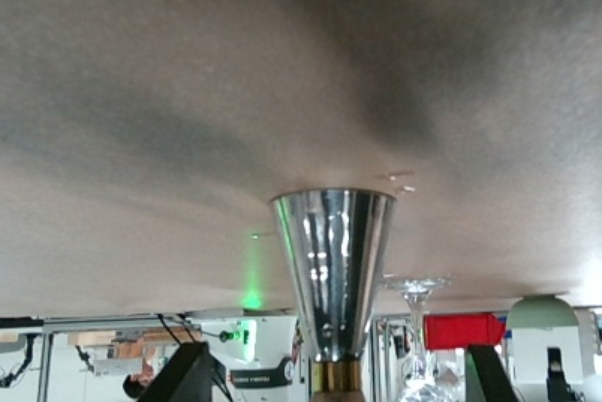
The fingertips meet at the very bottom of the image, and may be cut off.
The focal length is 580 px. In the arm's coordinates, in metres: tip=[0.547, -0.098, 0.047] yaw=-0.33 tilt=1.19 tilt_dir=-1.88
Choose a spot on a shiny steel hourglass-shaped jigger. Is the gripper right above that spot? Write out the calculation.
Shiny steel hourglass-shaped jigger: at (330, 300)
Where the gripper would land: (336, 389)
Error right in the image ≈ 0.000 m
Error up in the image ≈ 0.007 m
Image right, in the arm's axes = (cos(yaw), sin(yaw)) = (cos(-0.33), sin(-0.33)) = (0.946, -0.324)
Image up, in the arm's axes = (-sin(yaw), cos(yaw)) = (0.324, 0.946)
Move = error right × image right + error up × image up = 0.000 × (0.946, -0.324) + 0.007 × (0.324, 0.946) = (0.002, 0.007) m
Goal = tip + move = (0.547, -0.098) + (0.002, 0.007) = (0.549, -0.091) m
Length of the move = √(0.002² + 0.007²) = 0.007 m
Lined up (within 0.02 m)? 0.007 < 0.02, so yes
